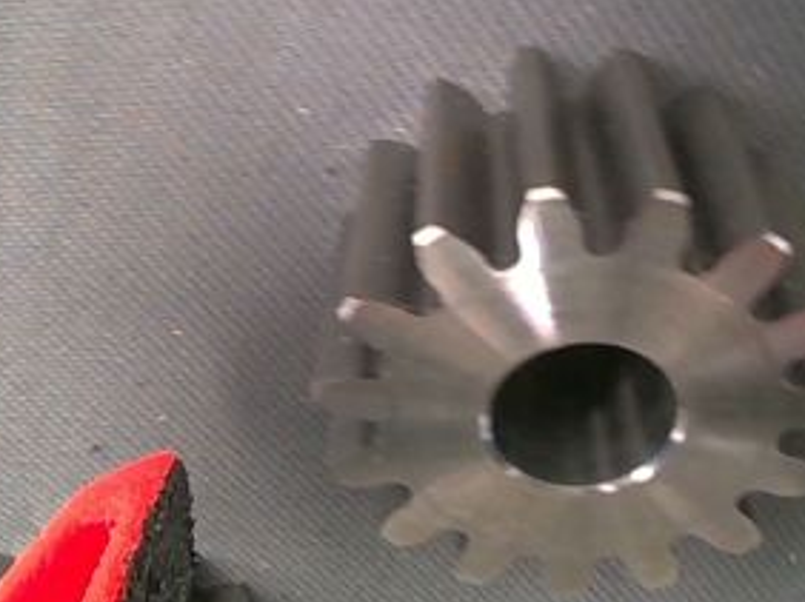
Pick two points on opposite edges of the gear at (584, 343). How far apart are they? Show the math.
True size ≈ 4.4 cm
Opposite edges: (578, 589), (592, 82)
Size in pixels = √((592 - 578)² + (589 - 82)²) = 507 px
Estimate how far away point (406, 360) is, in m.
0.083
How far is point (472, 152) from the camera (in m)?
0.091
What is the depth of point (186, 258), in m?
0.108
